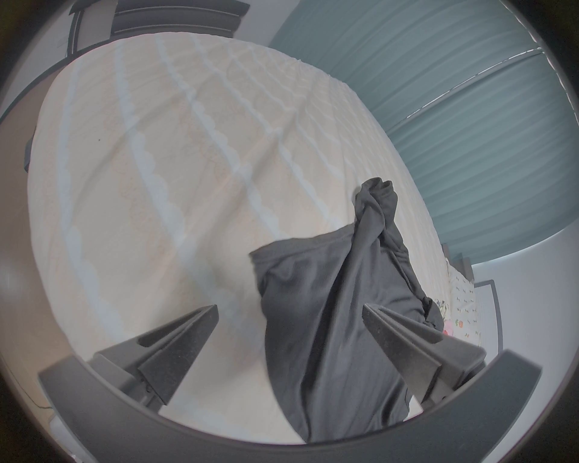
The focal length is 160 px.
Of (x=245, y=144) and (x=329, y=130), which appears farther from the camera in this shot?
(x=329, y=130)

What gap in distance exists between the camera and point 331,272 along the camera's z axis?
0.527ft

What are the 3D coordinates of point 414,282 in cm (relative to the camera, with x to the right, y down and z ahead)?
(29.2, 12.0, 29.2)

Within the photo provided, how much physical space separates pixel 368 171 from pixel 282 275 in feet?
1.118

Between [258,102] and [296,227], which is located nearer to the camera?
[296,227]

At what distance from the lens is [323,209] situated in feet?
0.634

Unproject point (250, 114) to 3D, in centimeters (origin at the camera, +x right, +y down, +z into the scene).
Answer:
(-5.2, -15.7, 17.6)

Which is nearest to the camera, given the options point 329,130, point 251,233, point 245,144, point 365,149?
point 251,233

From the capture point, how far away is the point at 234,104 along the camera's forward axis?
0.546 ft

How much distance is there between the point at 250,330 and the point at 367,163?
0.419 meters

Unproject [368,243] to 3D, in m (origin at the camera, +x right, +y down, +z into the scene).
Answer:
(0.106, 0.017, 0.195)

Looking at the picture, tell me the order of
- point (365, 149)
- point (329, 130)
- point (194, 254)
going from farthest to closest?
point (365, 149) → point (329, 130) → point (194, 254)

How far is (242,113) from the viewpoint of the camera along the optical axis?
16.9cm

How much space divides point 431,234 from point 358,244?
3.142 feet

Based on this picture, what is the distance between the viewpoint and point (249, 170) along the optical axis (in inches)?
5.78

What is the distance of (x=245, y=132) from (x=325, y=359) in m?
0.259

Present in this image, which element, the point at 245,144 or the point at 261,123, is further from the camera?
the point at 261,123

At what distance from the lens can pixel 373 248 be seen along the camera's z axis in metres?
0.224

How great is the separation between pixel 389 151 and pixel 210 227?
878mm

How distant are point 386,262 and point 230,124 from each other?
0.313 metres

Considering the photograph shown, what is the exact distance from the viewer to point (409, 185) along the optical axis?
688 mm

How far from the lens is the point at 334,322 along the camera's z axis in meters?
0.141

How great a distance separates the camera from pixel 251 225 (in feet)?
0.446
